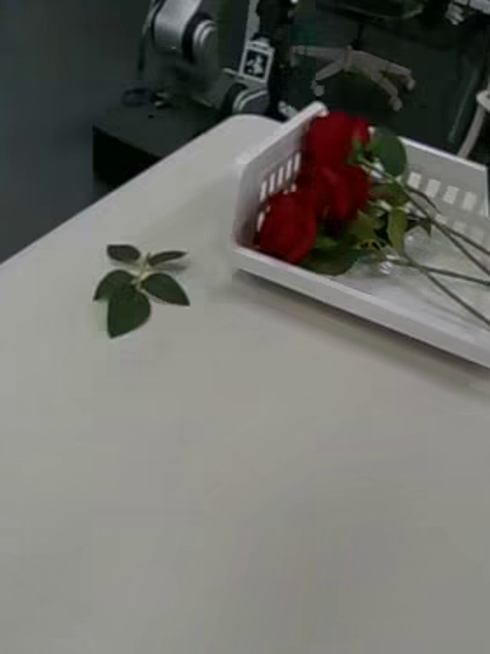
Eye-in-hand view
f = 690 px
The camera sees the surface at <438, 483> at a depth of 575 millimetres.
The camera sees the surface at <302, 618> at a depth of 455 millimetres.
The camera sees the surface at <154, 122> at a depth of 2554 millimetres.
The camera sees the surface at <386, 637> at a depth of 450 millimetres.
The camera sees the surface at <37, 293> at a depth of 706 millimetres.
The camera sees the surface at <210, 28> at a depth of 2154 millimetres.
